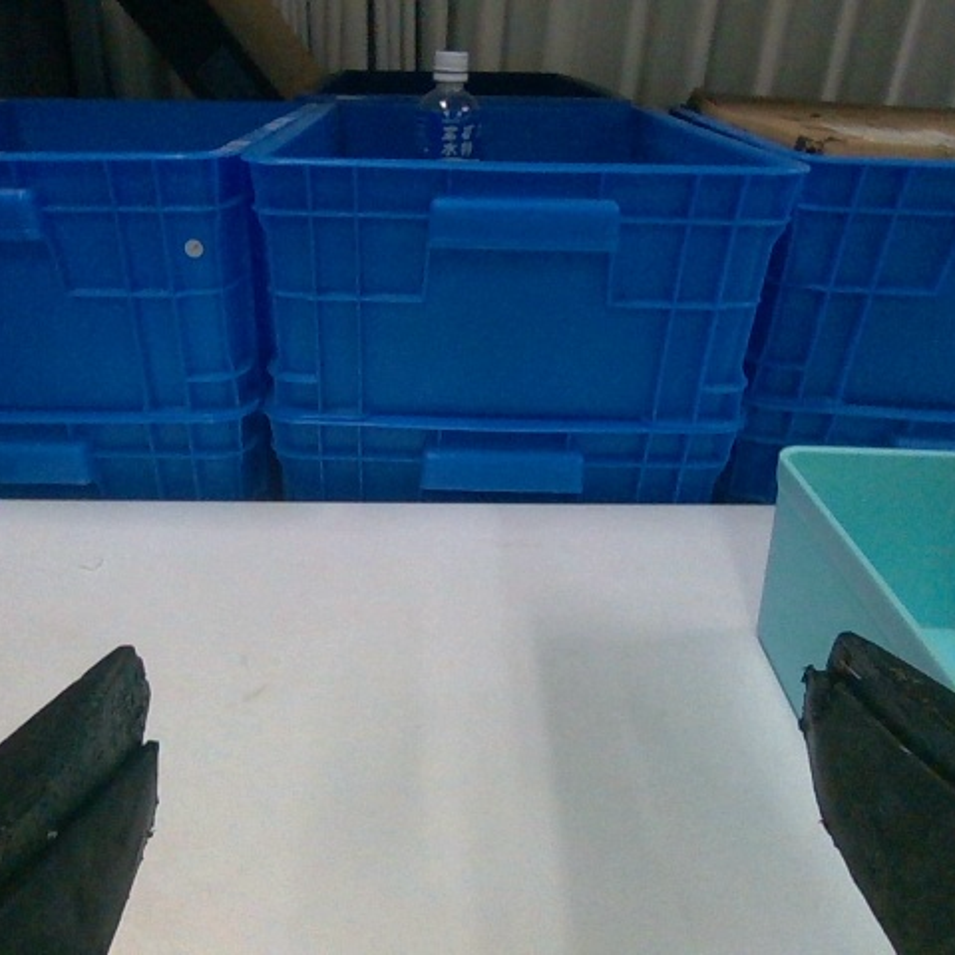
[request] Check whether the end effector's approach axis comes within 4.1 cm of the dark blue crate seen at (572, 273). (Y/N)
[reply] N.
[request] what's the forward distance to the dark blue crate seen at (572, 273) from the fingertips along the gripper's axis
Give it in centimeters.
[reply] Roughly 40 cm ahead of the tips.
